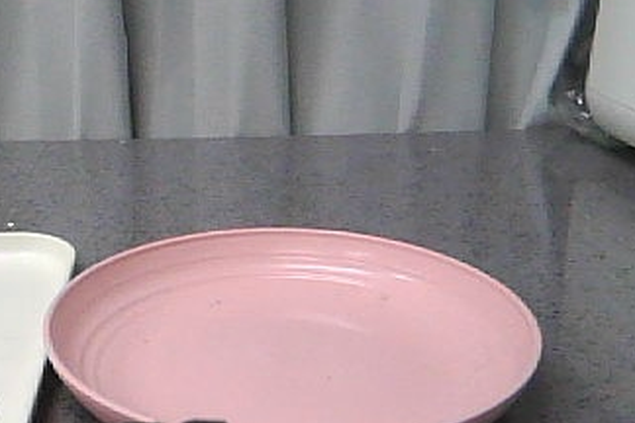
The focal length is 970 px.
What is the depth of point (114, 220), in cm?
59.8
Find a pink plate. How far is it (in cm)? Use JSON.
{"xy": [347, 351], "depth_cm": 41.2}
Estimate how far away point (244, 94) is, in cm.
77.4
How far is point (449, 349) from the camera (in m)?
0.401
